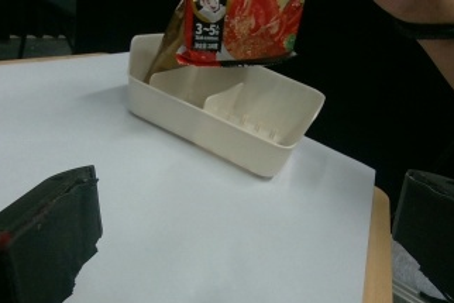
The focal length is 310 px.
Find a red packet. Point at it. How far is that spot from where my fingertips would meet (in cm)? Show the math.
Where the fingertips would meet: at (246, 186), depth: about 11.2 cm
Red packet: at (240, 31), depth: about 33.6 cm
Ahead = object depth - fingertip depth = 33.6 - 11.2 = 22.4 cm
Right of the fingertips: about 1.5 cm
Down from the fingertips: about -15.8 cm
Distance = sqrt(ahead^2 + right^2 + down^2) = sqrt(22.4^2 + 1.5^2 + (-15.8)^2) = 27.5 cm
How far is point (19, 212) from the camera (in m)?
0.061
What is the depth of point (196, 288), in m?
0.216
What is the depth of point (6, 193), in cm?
23.2
